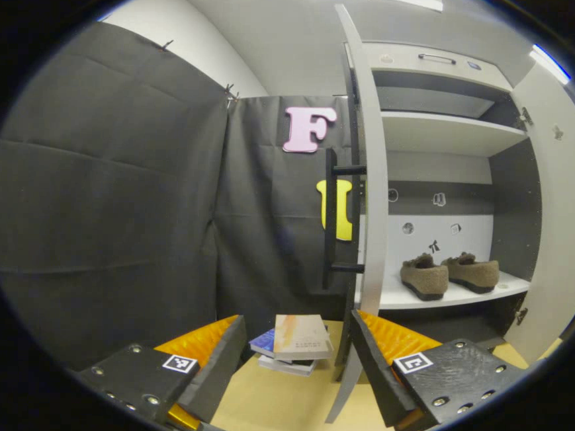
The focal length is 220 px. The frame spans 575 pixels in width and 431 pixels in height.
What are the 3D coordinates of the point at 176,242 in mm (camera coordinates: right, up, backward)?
(-513, -147, -875)

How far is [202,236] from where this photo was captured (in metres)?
1.043

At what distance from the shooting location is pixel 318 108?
3.884 ft

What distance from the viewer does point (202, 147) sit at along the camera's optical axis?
104.7 centimetres

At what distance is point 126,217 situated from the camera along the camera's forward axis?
2.121 ft

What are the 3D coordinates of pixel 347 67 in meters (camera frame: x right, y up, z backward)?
(0.155, 0.446, -0.413)

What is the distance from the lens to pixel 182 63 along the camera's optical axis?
2.627ft

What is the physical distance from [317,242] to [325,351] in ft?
2.078

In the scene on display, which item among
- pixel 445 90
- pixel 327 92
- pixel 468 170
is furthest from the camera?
pixel 327 92

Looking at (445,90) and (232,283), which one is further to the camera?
(232,283)

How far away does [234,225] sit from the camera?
113.7cm

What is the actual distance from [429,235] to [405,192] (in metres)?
0.185

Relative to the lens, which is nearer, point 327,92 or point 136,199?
point 136,199

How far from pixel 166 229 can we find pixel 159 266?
0.193 meters

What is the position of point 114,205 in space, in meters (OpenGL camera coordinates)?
(-0.645, 0.037, -0.596)

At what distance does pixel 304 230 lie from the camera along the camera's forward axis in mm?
1090

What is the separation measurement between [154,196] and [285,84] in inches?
116.27

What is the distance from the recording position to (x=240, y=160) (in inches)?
46.02

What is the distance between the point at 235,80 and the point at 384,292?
2634 millimetres

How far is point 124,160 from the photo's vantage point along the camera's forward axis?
621mm

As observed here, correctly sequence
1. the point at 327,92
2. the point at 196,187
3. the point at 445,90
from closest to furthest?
the point at 445,90 < the point at 196,187 < the point at 327,92

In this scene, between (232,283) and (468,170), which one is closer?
(468,170)

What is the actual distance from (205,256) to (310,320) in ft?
2.100
